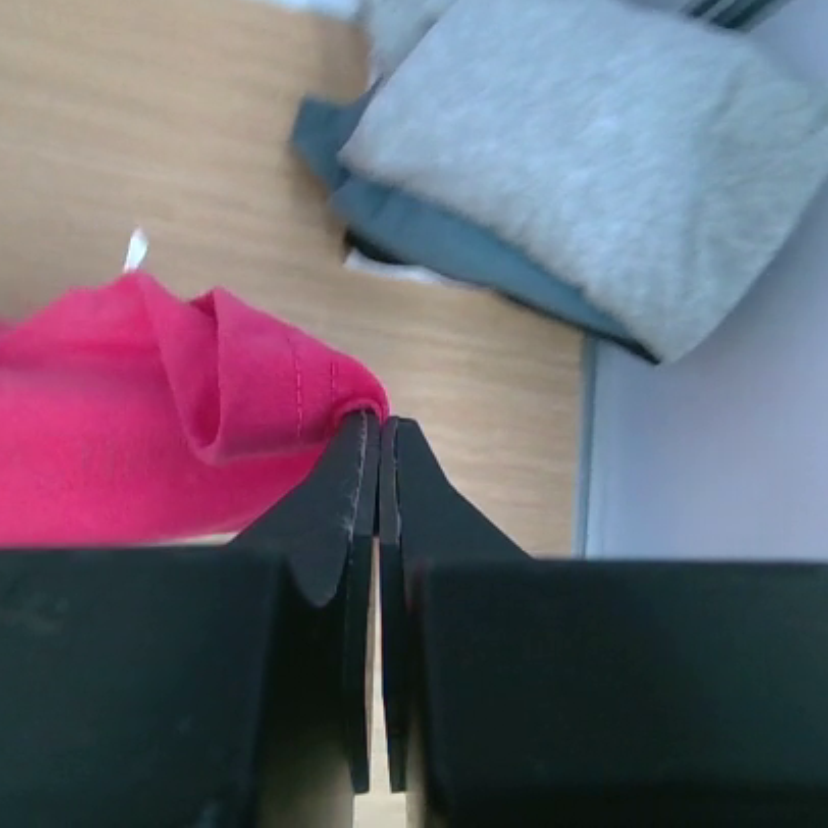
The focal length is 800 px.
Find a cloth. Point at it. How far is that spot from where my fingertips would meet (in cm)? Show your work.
Where the fingertips would meet: pixel (379, 434), depth ≈ 14.9 cm
Cloth: pixel (625, 139), depth ≈ 39.8 cm
Forward = object depth - fingertip depth = 39.8 - 14.9 = 24.9 cm
Right of the fingertips ≈ 11.8 cm
Down from the fingertips ≈ -11.7 cm
Distance = √(forward² + right² + down²) = √(24.9² + 11.8² + (-11.7)²) = 29.9 cm
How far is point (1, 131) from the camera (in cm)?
45.5
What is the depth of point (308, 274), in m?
0.499
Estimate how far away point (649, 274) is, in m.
0.414
